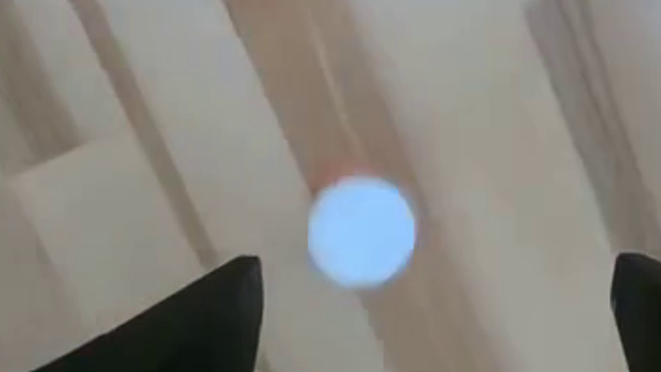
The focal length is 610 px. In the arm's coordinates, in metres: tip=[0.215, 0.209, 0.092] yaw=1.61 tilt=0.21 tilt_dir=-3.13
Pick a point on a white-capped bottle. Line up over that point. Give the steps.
White-capped bottle: pixel (363, 231)
Where the gripper would land: (412, 220)
Gap right in the picture: about -0.011 m
Gap up in the picture: about -0.003 m
Picture right, in the arm's axes = (cos(yaw), sin(yaw)) = (cos(1.61), sin(1.61)) = (-0.039, 0.999)
Picture up, in the arm's axes = (-sin(yaw), cos(yaw)) = (-0.999, -0.039)
Move = gap right * picture right + gap up * picture up = -0.011 * (-0.039, 0.999) + (-0.003) * (-0.999, -0.039) = (0.003, -0.011) m
Target = tip + move = (0.215, 0.209) + (0.003, -0.011) = (0.218, 0.198) m
Length of the move = sqrt(0.003^2 + (-0.011)^2) = 0.011 m
Already lined up (within 0.02 m)? 0.011 < 0.02, so yes
